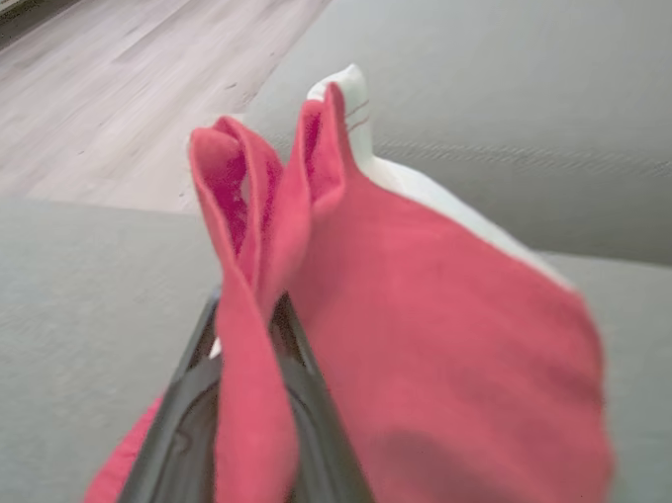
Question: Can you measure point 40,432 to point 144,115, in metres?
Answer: Roughly 1.24 meters.

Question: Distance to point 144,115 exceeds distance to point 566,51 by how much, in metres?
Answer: The gap is 0.82 meters.

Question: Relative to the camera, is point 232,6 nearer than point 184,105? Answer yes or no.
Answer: no

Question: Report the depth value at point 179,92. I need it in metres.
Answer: Maybe 1.36 meters.

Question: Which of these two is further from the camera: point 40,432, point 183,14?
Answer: Point 183,14 is deeper.

